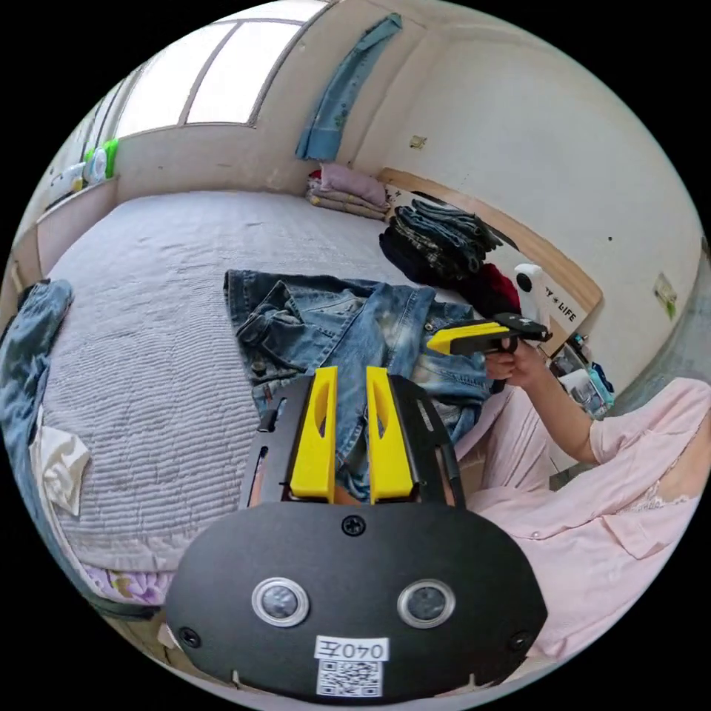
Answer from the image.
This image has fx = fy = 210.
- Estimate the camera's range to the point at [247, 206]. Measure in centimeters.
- About 99 centimeters from the camera.
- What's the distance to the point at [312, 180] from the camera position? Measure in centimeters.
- It's about 144 centimeters away.
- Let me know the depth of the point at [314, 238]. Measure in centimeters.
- Roughly 86 centimeters.
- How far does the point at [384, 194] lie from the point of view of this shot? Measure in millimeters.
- Close to 1637 millimeters.
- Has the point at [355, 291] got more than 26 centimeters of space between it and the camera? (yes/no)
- Yes
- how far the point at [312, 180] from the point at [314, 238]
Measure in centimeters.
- About 124 centimeters, straight-line.
